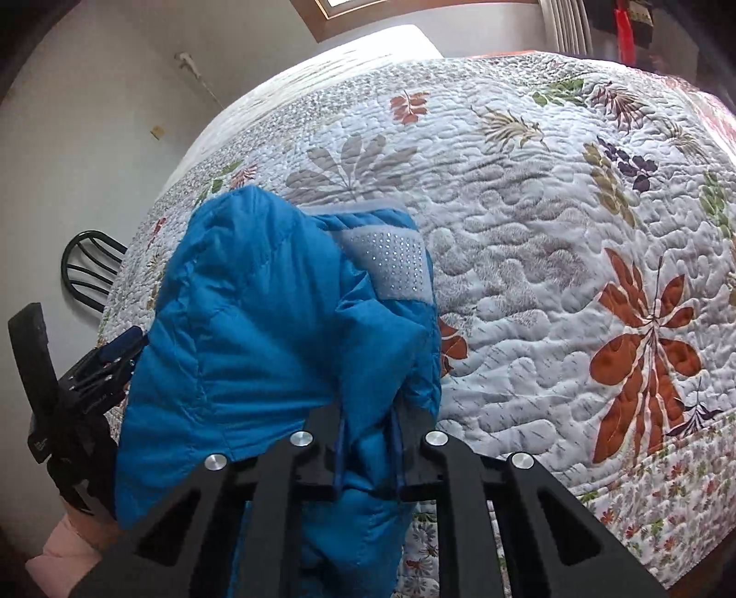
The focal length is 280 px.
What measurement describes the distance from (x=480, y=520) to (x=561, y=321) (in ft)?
0.44

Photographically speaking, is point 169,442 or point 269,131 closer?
point 169,442

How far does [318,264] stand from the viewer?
11.5 centimetres

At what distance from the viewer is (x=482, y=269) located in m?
0.17

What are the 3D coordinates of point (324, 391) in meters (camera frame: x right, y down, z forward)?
(-0.018, 0.031, 0.111)

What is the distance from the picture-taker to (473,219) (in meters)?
0.19

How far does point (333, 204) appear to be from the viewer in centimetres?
25.2

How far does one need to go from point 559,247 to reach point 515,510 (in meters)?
0.16

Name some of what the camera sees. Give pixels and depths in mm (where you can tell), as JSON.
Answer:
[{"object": "black chair", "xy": [92, 267]}, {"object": "pink sleeve", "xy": [65, 548]}, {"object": "jacket", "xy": [258, 331], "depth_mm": 113}]

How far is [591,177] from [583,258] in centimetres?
9.7

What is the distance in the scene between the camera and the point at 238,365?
108mm

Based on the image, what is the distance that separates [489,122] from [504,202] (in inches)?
4.94

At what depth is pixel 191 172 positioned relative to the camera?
0.59 meters

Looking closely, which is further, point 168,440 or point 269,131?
point 269,131

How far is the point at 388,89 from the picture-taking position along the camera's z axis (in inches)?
13.22

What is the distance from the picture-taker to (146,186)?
3.707 ft

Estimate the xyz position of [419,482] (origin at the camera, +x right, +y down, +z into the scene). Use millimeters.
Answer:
(13, 44, 63)

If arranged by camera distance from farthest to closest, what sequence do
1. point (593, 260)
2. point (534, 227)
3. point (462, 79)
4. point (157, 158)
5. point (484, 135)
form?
point (157, 158) > point (462, 79) > point (484, 135) > point (534, 227) > point (593, 260)
